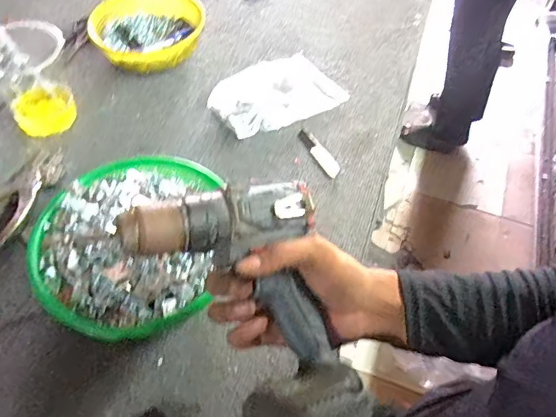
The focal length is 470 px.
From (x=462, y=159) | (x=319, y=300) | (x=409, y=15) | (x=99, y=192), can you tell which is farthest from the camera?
(x=462, y=159)

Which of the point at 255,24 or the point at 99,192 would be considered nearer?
the point at 99,192

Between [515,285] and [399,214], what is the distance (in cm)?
154.6

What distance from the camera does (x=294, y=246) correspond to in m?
0.367

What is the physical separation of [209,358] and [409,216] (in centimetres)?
153.2

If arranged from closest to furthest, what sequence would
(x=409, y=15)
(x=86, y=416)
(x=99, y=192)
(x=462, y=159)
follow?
(x=86, y=416) → (x=99, y=192) → (x=409, y=15) → (x=462, y=159)

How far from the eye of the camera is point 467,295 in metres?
0.407

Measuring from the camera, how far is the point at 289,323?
0.383 meters

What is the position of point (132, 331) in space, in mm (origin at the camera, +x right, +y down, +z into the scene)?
(-149, 126, 484)

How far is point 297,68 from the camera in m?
0.813

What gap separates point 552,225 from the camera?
6.013 ft

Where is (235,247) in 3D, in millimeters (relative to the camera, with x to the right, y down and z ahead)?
(-33, 30, 366)

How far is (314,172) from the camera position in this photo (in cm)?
69.5

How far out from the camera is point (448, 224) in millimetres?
1929

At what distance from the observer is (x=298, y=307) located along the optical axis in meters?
0.384

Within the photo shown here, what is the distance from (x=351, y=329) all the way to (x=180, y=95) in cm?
52.9

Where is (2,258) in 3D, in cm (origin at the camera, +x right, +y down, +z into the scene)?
(-34.5, 6.2, 59.2)

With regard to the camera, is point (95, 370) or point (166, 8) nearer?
point (95, 370)

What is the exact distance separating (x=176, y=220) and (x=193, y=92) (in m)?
0.480

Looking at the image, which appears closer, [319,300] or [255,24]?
[319,300]

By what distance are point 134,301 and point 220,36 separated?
0.568m

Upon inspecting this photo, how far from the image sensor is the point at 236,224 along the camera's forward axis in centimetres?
36.9

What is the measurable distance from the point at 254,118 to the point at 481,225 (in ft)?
4.964
